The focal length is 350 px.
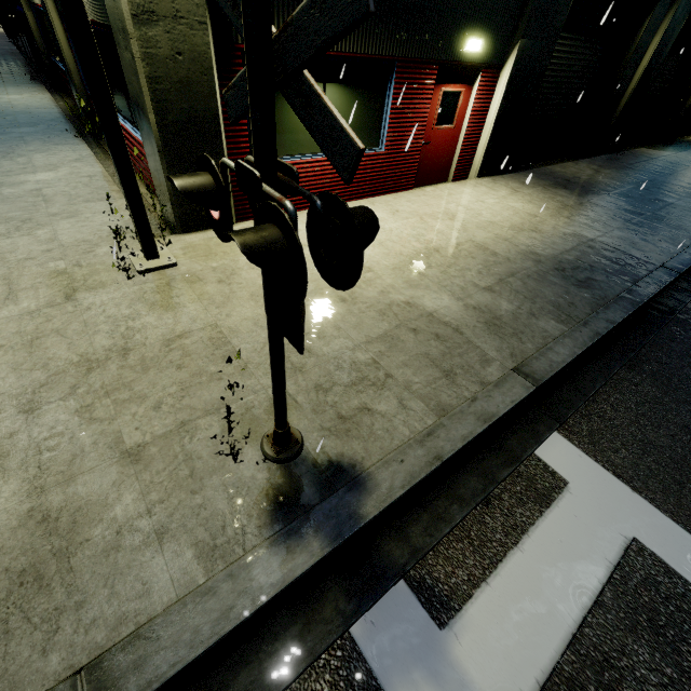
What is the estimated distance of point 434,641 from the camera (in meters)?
2.36

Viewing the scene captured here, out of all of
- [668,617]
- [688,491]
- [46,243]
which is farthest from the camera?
[46,243]

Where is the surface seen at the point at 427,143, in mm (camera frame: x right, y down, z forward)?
(1924, -4779, 8156)

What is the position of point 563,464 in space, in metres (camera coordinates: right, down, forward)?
(2.18, 1.20, 3.47)

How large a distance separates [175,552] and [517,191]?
34.3 feet

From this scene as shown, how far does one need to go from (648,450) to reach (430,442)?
2.51 meters

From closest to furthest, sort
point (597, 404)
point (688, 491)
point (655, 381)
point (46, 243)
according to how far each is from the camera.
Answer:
point (688, 491), point (597, 404), point (655, 381), point (46, 243)

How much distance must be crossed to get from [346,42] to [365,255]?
11.6 ft

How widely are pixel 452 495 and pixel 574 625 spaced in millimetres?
1142

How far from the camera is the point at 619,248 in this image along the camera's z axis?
6.95 m

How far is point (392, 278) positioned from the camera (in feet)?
17.5

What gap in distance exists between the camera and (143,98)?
458cm

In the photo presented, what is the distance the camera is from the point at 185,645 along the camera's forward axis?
2016 millimetres

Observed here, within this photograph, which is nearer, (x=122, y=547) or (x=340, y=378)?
(x=122, y=547)

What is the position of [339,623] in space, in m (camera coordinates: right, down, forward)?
(-0.04, 1.87, 2.33)

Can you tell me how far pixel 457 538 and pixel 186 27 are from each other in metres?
6.45

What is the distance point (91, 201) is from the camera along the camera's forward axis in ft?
20.9

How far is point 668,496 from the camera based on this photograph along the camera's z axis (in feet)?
10.9

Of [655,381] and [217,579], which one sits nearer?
[217,579]

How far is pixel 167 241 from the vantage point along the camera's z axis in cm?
554

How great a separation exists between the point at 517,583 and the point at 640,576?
1054 millimetres

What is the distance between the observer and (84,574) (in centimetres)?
224

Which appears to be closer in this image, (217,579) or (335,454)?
(217,579)
